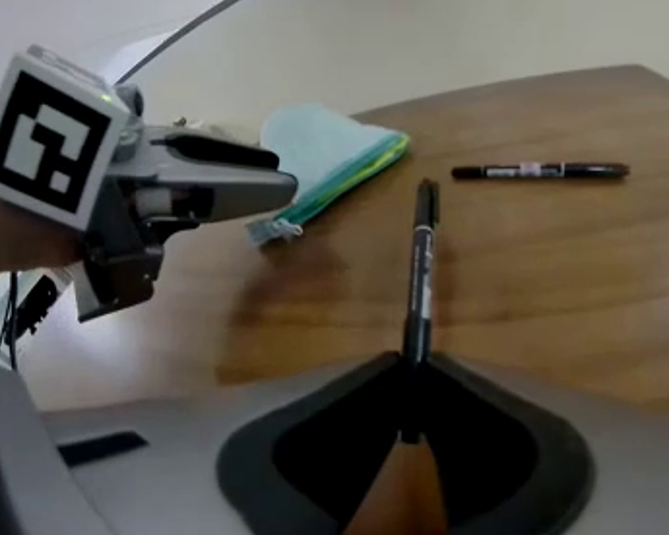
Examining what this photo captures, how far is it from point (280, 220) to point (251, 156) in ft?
0.200

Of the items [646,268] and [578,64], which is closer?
[646,268]

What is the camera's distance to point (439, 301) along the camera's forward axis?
0.157 meters

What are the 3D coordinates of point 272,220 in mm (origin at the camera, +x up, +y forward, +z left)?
(42, 270, 57)

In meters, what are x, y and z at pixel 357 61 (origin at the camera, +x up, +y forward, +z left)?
(0.328, 0.399, -0.021)

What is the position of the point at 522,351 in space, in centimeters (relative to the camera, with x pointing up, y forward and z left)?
(-4.3, 11.6, -8.3)

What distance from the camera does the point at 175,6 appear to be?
322.6 cm

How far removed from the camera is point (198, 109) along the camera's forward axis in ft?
1.853

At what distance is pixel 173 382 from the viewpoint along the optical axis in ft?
0.690

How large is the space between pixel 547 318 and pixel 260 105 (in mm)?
575

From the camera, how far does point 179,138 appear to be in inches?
7.88

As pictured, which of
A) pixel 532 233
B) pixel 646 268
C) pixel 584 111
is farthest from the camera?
pixel 584 111

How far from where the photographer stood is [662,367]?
0.074m

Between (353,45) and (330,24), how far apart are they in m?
0.051

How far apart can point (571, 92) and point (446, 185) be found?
0.803 feet

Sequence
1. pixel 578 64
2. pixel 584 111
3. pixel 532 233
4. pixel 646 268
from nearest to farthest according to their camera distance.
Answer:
1. pixel 646 268
2. pixel 532 233
3. pixel 584 111
4. pixel 578 64

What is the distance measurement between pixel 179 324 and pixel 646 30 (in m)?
0.706

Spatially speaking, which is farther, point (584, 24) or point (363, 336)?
point (584, 24)

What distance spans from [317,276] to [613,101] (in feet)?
1.211

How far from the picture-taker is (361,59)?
0.394 metres

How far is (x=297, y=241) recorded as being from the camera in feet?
0.855

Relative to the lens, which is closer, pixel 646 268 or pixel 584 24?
pixel 646 268

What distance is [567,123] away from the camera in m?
0.207
